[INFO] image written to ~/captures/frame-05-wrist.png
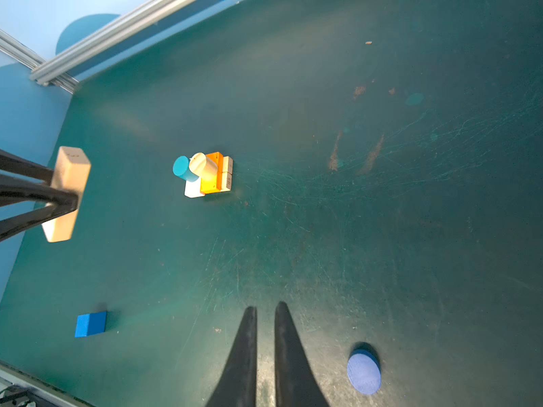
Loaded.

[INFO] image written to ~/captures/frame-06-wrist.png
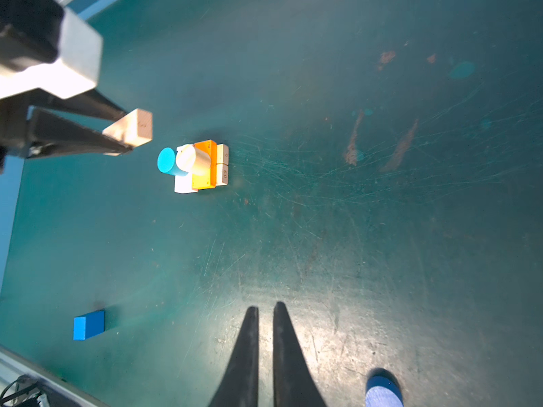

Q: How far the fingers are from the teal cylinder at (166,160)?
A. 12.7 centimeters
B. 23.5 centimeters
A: B
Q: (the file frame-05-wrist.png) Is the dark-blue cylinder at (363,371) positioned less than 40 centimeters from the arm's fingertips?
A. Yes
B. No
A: A
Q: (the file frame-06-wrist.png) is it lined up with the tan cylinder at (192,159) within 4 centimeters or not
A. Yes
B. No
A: B
